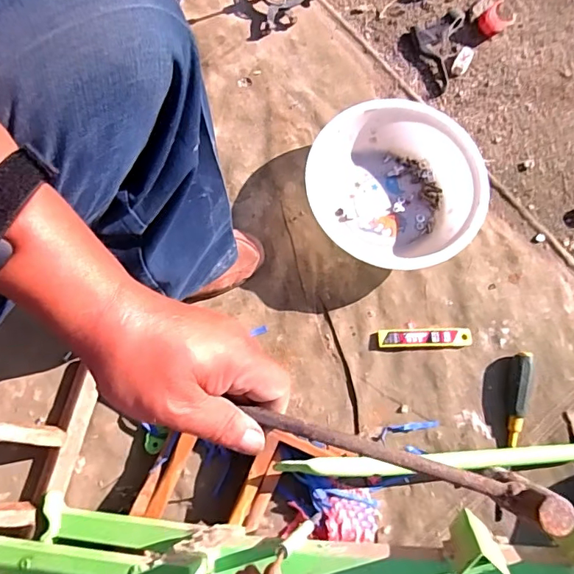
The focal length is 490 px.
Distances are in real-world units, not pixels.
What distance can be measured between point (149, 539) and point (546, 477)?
1.722 ft

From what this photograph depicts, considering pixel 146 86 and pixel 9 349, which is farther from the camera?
pixel 9 349

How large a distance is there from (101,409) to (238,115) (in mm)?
488

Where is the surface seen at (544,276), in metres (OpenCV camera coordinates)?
(0.384, -0.016, 0.732)

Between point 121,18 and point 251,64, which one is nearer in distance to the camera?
point 121,18

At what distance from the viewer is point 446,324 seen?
0.708 metres

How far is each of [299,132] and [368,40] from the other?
209mm

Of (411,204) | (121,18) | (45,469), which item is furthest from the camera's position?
(411,204)

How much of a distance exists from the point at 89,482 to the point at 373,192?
22.83 inches

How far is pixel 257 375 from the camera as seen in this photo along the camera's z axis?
0.290 m

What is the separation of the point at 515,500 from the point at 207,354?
0.197m

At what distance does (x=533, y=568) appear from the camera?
41.1cm

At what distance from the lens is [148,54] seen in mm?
296

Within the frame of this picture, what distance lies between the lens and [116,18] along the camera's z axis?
0.283 m

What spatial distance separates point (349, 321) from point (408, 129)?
30.1cm

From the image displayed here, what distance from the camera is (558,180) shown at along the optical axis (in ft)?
2.514

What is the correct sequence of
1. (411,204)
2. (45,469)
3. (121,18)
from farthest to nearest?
(411,204) > (45,469) > (121,18)

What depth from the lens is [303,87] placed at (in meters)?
0.784

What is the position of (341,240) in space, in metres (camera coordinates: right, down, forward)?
(0.081, -0.069, 0.727)

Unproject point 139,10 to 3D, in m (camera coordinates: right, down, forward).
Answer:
(-0.087, -0.163, 0.289)

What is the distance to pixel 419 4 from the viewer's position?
81.8 cm

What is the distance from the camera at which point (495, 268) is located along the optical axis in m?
0.730

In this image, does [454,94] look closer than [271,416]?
No
